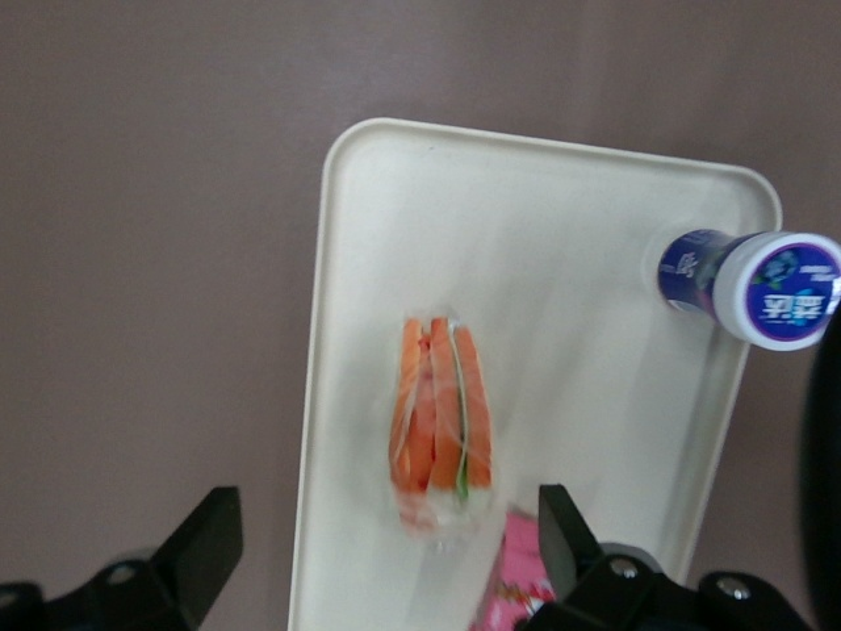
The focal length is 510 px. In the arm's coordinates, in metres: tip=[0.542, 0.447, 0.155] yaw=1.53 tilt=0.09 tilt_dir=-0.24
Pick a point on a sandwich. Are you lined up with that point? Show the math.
Sandwich: at (440, 427)
Going straight down, the gripper lands at: (412, 367)
Error right in the picture ≈ 0.016 m
Error up in the picture ≈ -0.012 m
Picture right, in the arm's axes = (cos(yaw), sin(yaw)) = (cos(1.53), sin(1.53)) = (0.041, 0.999)
Picture up, in the arm's axes = (-sin(yaw), cos(yaw)) = (-0.999, 0.041)
Move = error right * picture right + error up * picture up = 0.016 * (0.041, 0.999) + (-0.012) * (-0.999, 0.041) = (0.013, 0.015) m
New position = tip + move = (0.542, 0.447) + (0.013, 0.015) = (0.555, 0.462) m
Length of the move = sqrt(0.013^2 + 0.015^2) = 0.01985 m
Lined up (within 0.02 m)? 0.01985 < 0.02, so yes
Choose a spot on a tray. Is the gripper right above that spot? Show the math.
Tray: at (551, 238)
Going straight down, the gripper lands at: (412, 367)
Error right in the picture ≈ 0.081 m
Error up in the picture ≈ 0.064 m
Picture right, in the arm's axes = (cos(yaw), sin(yaw)) = (cos(1.53), sin(1.53)) = (0.041, 0.999)
Picture up, in the arm's axes = (-sin(yaw), cos(yaw)) = (-0.999, 0.041)
Move = error right * picture right + error up * picture up = 0.081 * (0.041, 0.999) + 0.064 * (-0.999, 0.041) = (-0.061, 0.084) m
New position = tip + move = (0.542, 0.447) + (-0.061, 0.084) = (0.481, 0.531) m
Length of the move = sqrt((-0.061)^2 + 0.084^2) = 0.104 m
Lined up (within 0.02 m)? 0.104 >= 0.02, so no
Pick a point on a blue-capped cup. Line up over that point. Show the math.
Blue-capped cup: at (762, 288)
Going straight down, the gripper lands at: (412, 367)
Error right in the picture ≈ 0.159 m
Error up in the picture ≈ 0.047 m
Picture right, in the arm's axes = (cos(yaw), sin(yaw)) = (cos(1.53), sin(1.53)) = (0.041, 0.999)
Picture up, in the arm's axes = (-sin(yaw), cos(yaw)) = (-0.999, 0.041)
Move = error right * picture right + error up * picture up = 0.159 * (0.041, 0.999) + 0.047 * (-0.999, 0.041) = (-0.040, 0.161) m
New position = tip + move = (0.542, 0.447) + (-0.040, 0.161) = (0.502, 0.608) m
Length of the move = sqrt((-0.040)^2 + 0.161^2) = 0.166 m
Lined up already (within 0.02 m)? 0.166 >= 0.02, so no
